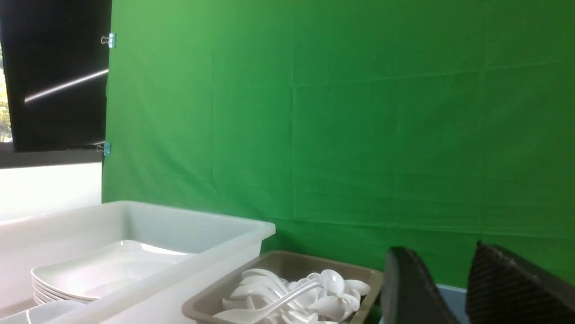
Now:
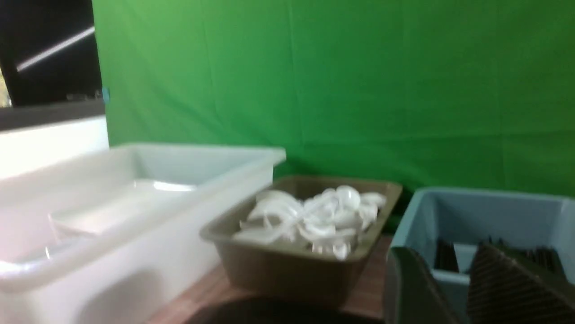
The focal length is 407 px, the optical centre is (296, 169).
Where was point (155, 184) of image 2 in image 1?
[143, 244]
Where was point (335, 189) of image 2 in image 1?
[320, 272]
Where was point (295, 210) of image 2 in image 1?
[279, 291]
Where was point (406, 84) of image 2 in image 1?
[396, 177]
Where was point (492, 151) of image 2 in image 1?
[473, 251]
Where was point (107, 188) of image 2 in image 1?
[92, 244]
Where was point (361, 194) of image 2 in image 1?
[345, 280]
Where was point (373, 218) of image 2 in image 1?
[356, 307]
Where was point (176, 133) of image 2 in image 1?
[169, 195]
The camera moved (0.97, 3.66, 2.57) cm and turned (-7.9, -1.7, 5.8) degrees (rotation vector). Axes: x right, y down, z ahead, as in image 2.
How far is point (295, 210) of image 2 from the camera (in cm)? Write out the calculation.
Match in image 1: (279, 291)
Lens distortion: small
Without the rotation = (279, 291) rotated by (7.9, 1.7, -5.8) degrees = (301, 232)
Parallax in y = 232 - 210 = 22 px
Pixels from centre = 232 - 169 = 63 px
Depth = (focal length × move down - pixels from centre × move ahead) / parallax = (407 × 3.66 - 63 × 2.57) / 22 = (1489.62 - 161.91) / 22 = 1327.71 / 22 = 60.4 cm
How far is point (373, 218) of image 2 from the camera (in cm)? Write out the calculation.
Match in image 1: (356, 307)
Lens distortion: small
Without the rotation = (356, 307) rotated by (7.9, 1.7, -5.8) degrees = (377, 240)
Parallax in y = 240 - 218 = 22 px
Pixels from centre = 240 - 169 = 71 px
Depth = (focal length × move down - pixels from centre × move ahead) / parallax = (407 × 3.66 - 71 × 2.57) / 22 = (1489.62 - 182.47) / 22 = 1307.15 / 22 = 59.4 cm
